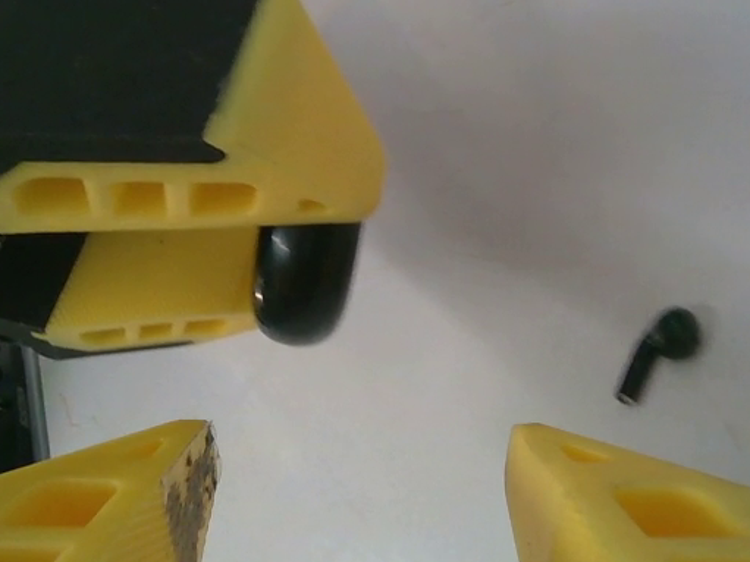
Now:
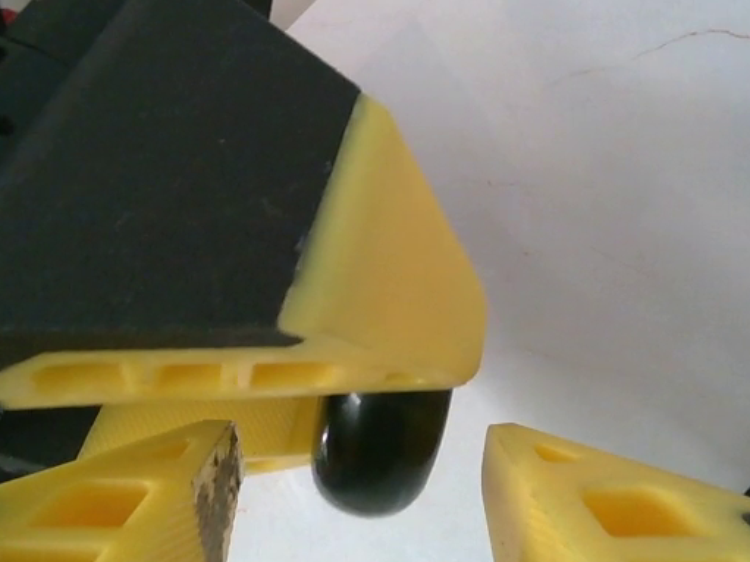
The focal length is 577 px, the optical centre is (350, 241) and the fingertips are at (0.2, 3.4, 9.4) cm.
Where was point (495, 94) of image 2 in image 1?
[429, 34]
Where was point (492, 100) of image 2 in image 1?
[426, 39]
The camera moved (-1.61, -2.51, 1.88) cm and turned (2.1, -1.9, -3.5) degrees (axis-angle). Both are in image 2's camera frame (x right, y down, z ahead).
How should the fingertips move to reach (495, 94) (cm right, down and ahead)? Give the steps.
Match in image 1: (429, 34)
Lens distortion: small
Corrected for the turn = (429, 34) rotated by (-2.1, 1.9, 3.5) degrees = (459, 62)
Disparity in x = 459 − 495 = -36 px
Pixels from centre = 459 − 350 = 109 px
Depth = (focal length × move right − pixels from centre × move ahead) ÷ disparity = (577 × (-1.61) − 109 × 1.88) ÷ (-36) = (-928.97 − 204.92) ÷ (-36) = -1133.89 ÷ (-36) = 31.5 cm
Right of the camera = (x − centre x) × depth ÷ focal length = (495 − 350) × 31.5 ÷ 577 = 7.9 cm
Down from the camera = (y − centre y) × depth ÷ focal length = (94 − 241) × 31.5 ÷ 577 = -8.0 cm
Offset = (right, down, depth) − fingertips = (7.9, -8.0, 31.5) − (0.2, 3.4, 9.4) = (7.7, -11.4, 22.1) cm
Is that point where the fingertips would close? no
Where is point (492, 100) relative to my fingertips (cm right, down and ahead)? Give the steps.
Match in image 1: (426, 39)
Lens distortion: small
Corrected for the turn = (426, 39) rotated by (-2.1, 1.9, 3.5) degrees = (456, 67)
Disparity in x = 456 − 492 = -36 px
Pixels from centre = 456 − 350 = 106 px
Depth = (focal length × move right − pixels from centre × move ahead) ÷ disparity = (577 × (-1.61) − 106 × 1.88) ÷ (-36) = (-928.97 − 199.28) ÷ (-36) = -1128.25 ÷ (-36) = 31.3 cm
Right of the camera = (x − centre x) × depth ÷ focal length = (492 − 350) × 31.3 ÷ 577 = 7.7 cm
Down from the camera = (y − centre y) × depth ÷ focal length = (100 − 241) × 31.3 ÷ 577 = -7.6 cm
Offset = (right, down, depth) − fingertips = (7.7, -7.6, 31.3) − (0.2, 3.4, 9.4) = (7.5, -11.0, 21.9) cm
Is that point where the fingertips would close? no
